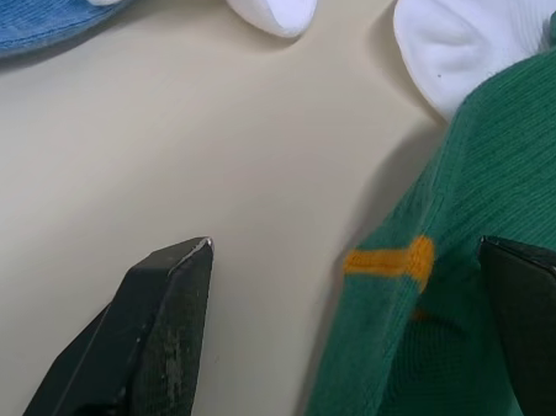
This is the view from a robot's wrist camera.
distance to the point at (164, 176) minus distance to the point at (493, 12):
-3 in
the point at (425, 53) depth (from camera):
6 in
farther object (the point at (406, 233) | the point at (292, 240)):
the point at (292, 240)
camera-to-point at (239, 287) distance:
4 in
